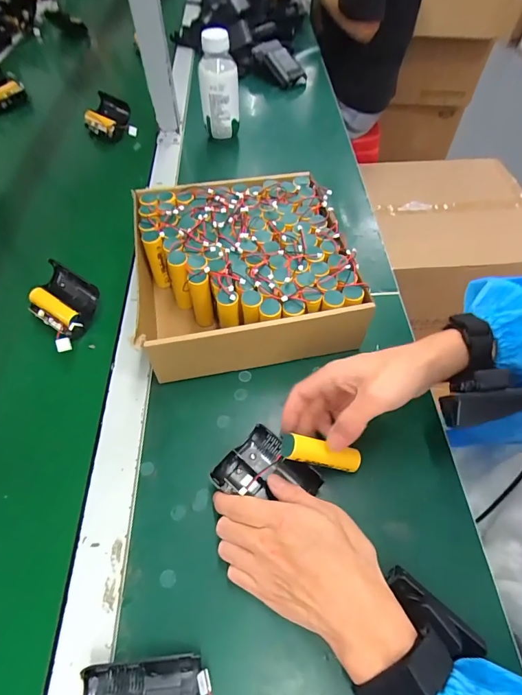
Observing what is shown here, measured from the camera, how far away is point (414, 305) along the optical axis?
1042mm

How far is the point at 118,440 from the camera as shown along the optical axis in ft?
1.205

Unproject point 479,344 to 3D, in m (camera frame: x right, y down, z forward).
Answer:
(0.178, -0.001, 0.311)

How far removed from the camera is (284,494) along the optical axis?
300mm

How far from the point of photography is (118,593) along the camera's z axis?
293 mm

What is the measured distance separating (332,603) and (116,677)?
0.158m

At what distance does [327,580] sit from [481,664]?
0.338 feet

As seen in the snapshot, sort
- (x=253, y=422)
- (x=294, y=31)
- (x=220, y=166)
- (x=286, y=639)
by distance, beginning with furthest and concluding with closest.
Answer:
(x=294, y=31)
(x=220, y=166)
(x=253, y=422)
(x=286, y=639)

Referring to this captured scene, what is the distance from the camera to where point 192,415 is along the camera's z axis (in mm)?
386

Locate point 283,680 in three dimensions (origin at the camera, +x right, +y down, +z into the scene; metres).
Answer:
(0.016, 0.241, 0.264)

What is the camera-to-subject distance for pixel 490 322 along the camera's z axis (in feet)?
1.053

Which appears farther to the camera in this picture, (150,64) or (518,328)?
(150,64)

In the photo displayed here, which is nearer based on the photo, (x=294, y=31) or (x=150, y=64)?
(x=150, y=64)

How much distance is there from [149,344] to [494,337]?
29.7 centimetres

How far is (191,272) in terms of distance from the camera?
1.302 ft

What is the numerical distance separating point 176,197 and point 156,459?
311 mm

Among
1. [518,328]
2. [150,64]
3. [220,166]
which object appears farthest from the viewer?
[220,166]

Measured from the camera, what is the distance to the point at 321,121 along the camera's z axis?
2.607 feet

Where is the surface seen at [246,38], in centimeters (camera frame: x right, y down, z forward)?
(-3.3, -68.8, 89.1)

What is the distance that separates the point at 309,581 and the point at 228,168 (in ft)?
2.498

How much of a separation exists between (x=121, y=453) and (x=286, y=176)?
38.3cm

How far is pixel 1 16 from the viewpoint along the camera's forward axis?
1036 millimetres

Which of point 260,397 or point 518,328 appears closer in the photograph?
point 518,328
